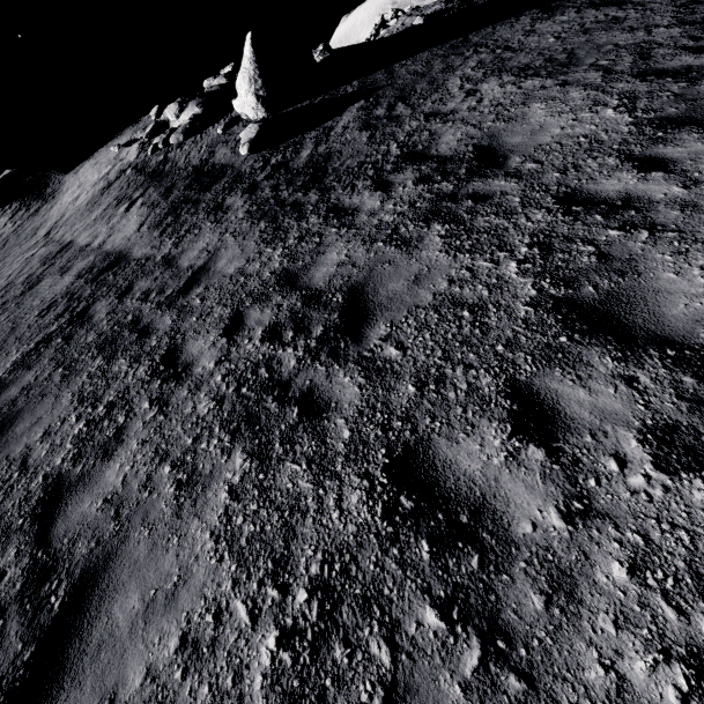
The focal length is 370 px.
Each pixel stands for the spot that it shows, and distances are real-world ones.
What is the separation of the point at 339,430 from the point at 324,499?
649mm

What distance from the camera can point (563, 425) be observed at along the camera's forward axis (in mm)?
2706

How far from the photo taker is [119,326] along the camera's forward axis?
268 inches

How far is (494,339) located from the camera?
139 inches

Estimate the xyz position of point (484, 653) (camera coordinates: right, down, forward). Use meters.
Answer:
(0.71, 1.62, 1.97)

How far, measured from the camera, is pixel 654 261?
3525 mm

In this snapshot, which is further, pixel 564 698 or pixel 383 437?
pixel 383 437

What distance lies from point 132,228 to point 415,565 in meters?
12.1

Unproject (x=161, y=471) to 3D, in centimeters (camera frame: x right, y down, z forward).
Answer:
(-197, 123, 380)

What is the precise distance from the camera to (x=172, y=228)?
988cm

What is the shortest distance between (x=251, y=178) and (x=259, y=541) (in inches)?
394

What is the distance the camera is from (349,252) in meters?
5.78

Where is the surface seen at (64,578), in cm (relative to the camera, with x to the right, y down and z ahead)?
(-257, 202, 325)

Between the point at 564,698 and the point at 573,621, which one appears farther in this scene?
the point at 573,621

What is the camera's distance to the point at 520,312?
12.0 ft

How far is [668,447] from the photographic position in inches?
93.2

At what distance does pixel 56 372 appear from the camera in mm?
6335

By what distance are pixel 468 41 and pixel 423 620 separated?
616 inches

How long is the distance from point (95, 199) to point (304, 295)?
14.5 meters

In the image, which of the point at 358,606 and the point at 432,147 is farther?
the point at 432,147

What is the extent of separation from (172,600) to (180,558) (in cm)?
30

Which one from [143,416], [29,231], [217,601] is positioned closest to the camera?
[217,601]

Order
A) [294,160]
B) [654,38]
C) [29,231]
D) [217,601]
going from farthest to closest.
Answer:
1. [29,231]
2. [294,160]
3. [654,38]
4. [217,601]
